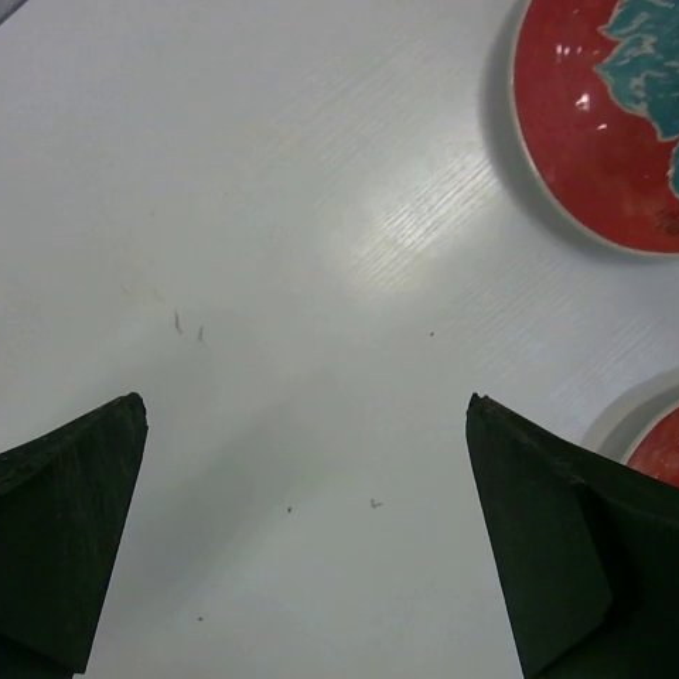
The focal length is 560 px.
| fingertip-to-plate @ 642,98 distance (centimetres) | 34 |
